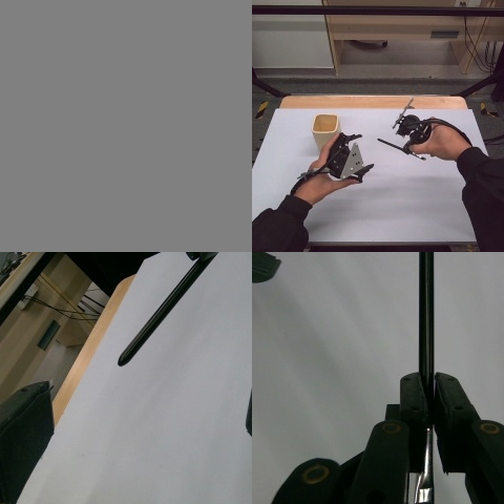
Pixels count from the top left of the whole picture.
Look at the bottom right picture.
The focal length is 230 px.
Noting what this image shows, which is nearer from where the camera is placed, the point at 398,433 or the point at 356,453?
the point at 398,433

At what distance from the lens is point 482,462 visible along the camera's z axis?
0.057 metres

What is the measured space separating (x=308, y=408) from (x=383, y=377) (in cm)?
8.2

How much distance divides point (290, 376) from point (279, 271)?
10.5 centimetres

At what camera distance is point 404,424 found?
2.79 inches

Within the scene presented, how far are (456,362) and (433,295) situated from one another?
0.150 metres

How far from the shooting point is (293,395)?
240 millimetres

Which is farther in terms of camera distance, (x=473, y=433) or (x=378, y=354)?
(x=378, y=354)

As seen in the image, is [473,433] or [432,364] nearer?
[473,433]

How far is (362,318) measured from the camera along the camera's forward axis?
0.767 feet

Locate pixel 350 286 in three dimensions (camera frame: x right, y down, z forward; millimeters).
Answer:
(-27, -92, 234)

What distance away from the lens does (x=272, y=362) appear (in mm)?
242

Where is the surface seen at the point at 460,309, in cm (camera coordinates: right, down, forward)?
(8.5, -7.1, 22.5)

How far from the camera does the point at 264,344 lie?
0.242m

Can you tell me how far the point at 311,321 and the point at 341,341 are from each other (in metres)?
0.036

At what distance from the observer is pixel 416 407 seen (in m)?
0.076

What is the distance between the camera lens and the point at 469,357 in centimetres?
22.5

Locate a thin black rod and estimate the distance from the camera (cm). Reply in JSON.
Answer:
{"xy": [425, 315], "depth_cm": 8.9}
